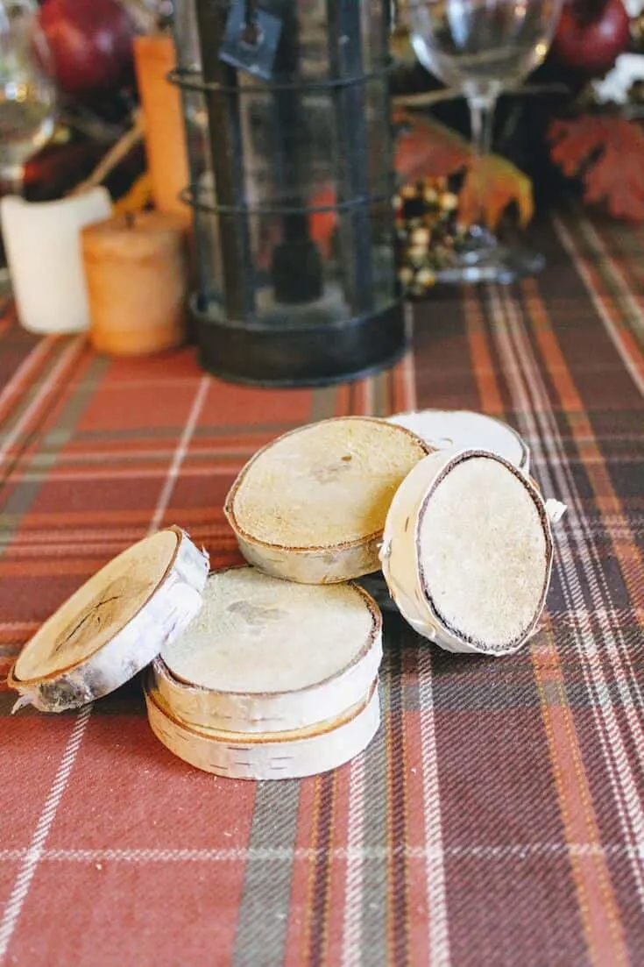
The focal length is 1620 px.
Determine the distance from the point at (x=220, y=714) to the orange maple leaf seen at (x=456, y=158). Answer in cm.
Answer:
It's about 50 centimetres.
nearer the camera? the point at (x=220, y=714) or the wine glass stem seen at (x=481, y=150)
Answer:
Pretty sure it's the point at (x=220, y=714).
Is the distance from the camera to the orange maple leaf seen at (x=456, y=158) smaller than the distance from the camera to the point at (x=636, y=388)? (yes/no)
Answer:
no
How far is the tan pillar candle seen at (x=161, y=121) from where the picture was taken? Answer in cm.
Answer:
Somewhere near 92 centimetres.
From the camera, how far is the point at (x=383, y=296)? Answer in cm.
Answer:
87 centimetres, roughly.
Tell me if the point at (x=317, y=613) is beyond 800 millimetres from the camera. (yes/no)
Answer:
no
